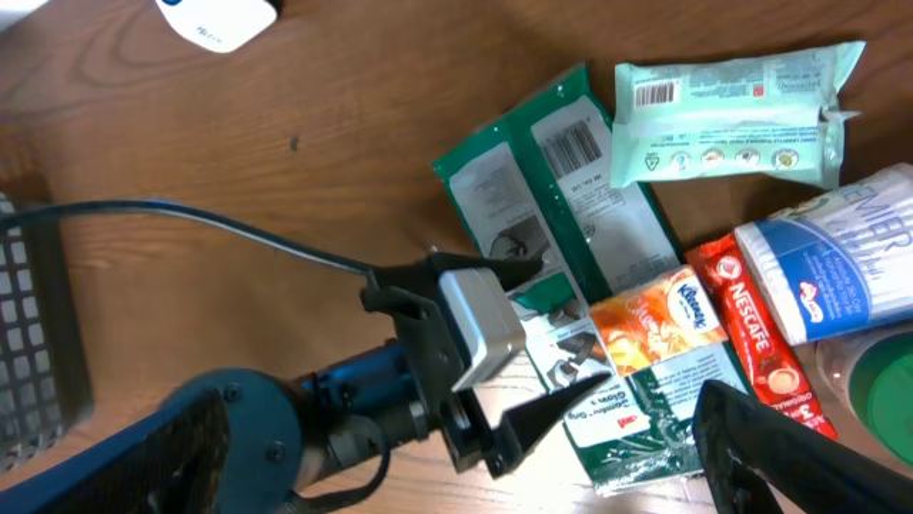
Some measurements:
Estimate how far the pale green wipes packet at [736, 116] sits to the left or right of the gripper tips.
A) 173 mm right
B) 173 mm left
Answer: A
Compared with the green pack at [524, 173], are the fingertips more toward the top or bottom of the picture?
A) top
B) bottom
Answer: B
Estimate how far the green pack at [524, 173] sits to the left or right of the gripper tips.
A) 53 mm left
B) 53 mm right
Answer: B
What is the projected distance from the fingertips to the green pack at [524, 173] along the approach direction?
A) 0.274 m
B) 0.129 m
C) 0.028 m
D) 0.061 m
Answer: A
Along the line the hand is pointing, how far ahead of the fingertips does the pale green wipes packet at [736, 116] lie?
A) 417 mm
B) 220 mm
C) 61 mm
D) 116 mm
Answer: B
